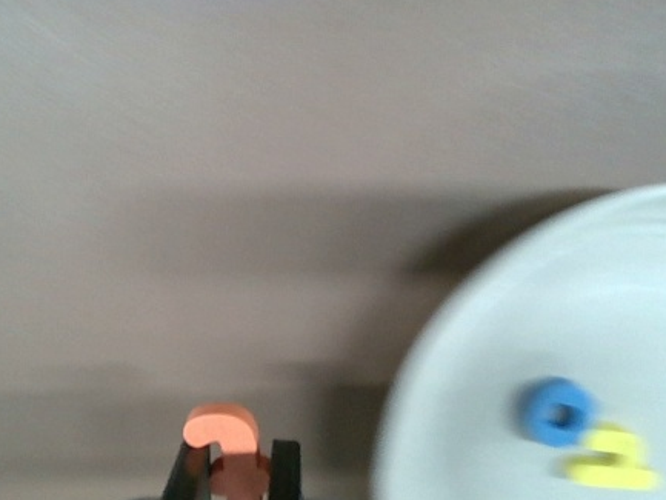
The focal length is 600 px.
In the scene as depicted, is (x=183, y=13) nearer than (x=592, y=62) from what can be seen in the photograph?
Yes

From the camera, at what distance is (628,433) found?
9.10 inches

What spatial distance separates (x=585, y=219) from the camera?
19.6 centimetres

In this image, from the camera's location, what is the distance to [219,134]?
196 mm

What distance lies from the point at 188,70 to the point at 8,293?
9.7 cm

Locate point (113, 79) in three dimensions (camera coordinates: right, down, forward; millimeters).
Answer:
(-71, -55, 187)

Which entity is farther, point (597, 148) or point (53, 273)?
point (597, 148)

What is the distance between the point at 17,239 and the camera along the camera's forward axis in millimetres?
191

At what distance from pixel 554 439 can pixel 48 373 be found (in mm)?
184

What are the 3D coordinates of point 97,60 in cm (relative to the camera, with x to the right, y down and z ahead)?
(-7.5, -6.1, 18.5)

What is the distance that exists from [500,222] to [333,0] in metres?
0.095

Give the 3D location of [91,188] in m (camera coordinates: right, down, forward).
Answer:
(-0.080, -0.020, 0.192)

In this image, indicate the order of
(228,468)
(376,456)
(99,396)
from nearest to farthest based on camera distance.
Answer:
(228,468) < (99,396) < (376,456)

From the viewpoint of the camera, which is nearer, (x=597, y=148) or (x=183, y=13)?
(x=183, y=13)

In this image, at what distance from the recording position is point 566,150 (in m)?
0.216

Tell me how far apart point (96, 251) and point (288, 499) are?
112mm

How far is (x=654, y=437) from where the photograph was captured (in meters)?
0.239

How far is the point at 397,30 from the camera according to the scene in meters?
0.199

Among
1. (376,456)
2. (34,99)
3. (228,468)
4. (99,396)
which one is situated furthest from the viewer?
(376,456)

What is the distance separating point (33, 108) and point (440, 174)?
0.450 ft

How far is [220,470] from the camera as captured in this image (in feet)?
0.475

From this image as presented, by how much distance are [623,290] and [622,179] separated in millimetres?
40

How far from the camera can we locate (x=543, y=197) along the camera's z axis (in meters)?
0.218
